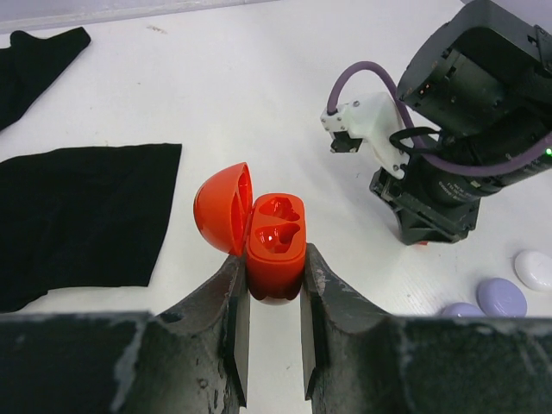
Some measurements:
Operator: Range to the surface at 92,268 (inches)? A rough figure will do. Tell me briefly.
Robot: 12 inches or so.
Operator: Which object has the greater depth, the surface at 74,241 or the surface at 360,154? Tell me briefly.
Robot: The more distant is the surface at 360,154.
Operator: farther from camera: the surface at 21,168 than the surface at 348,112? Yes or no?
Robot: Yes.
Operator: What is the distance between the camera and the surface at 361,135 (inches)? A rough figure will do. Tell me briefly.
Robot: About 11 inches from the camera.
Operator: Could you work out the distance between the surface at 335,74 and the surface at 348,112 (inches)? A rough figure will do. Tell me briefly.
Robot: I'd say 11 inches.
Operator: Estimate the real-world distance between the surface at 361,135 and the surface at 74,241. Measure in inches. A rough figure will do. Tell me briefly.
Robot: They're about 11 inches apart.
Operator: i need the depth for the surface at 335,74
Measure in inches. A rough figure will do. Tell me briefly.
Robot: Roughly 21 inches from the viewpoint.
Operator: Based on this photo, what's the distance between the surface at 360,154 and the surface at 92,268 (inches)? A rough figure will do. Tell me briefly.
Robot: Around 13 inches.
